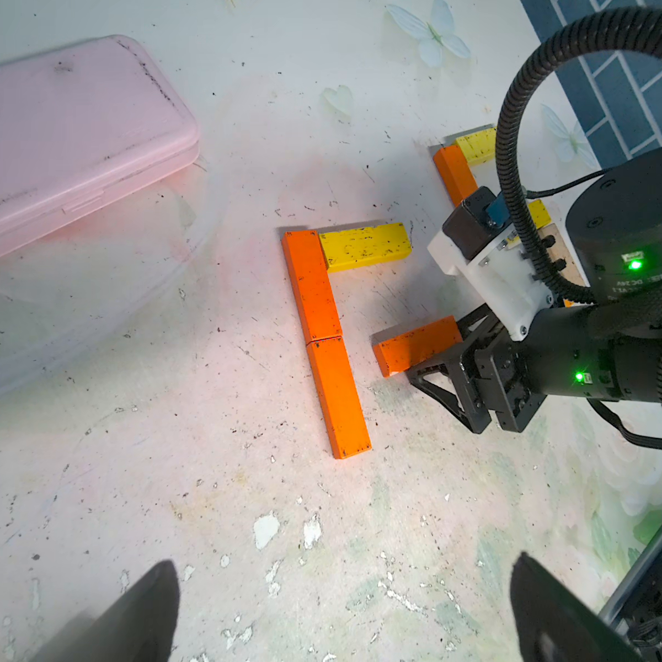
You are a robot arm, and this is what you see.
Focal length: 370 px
<question>How much farther forward along the tool axis is the orange block seen at (x=331, y=370) than the fingertips? Use m.</question>
<answer>0.195</answer>
<question>Determine the displacement, expressed in the gripper frame, that brings the fingertips to the yellow block seen at (x=361, y=246). Use m. Positive means right and up and forward.</question>
<answer>(+0.016, +0.019, +0.271)</answer>
<question>Sideways move to line up with the orange block seen at (x=331, y=370), please. Use m. Count right as positive.</question>
<answer>-0.009</answer>
